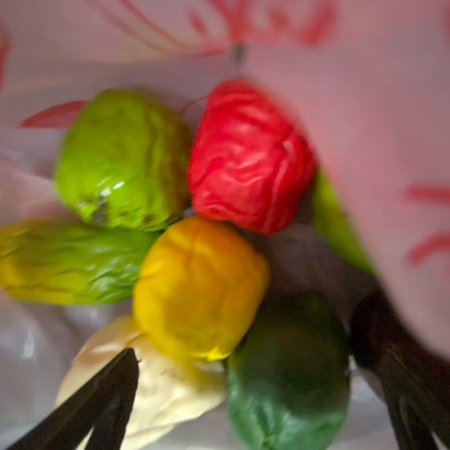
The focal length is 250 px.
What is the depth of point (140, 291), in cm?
12.2
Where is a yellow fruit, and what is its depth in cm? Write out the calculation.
Pixel: (204, 275)
Endpoints: (144, 260), (252, 320)
Apparent size = sqrt((252 - 144)^2 + (320 - 260)^2) = 124 px
Actual size: about 6.0 cm
Depth = focal length * actual size / apparent size = 250 * 6.0 / 124 = 12.1 cm
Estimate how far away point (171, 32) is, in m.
0.18
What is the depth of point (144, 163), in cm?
12.1
